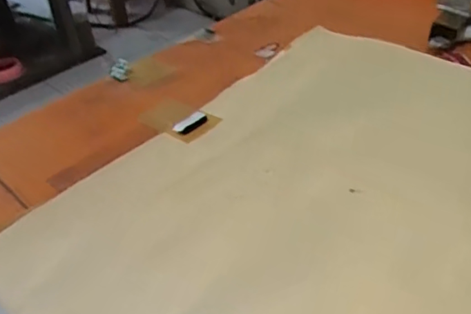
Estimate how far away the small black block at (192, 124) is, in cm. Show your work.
Edge pixels: (175, 133), (206, 113)
True size ≈ 3.5 cm
Size in pixels = √((206 − 175)² + (133 − 113)²) = 37 px
Focal length ≈ 540 px
Distance from the camera = focal length × true size ÷ size in pixels = 540 × 3.5 ÷ 37 = 51.1 cm
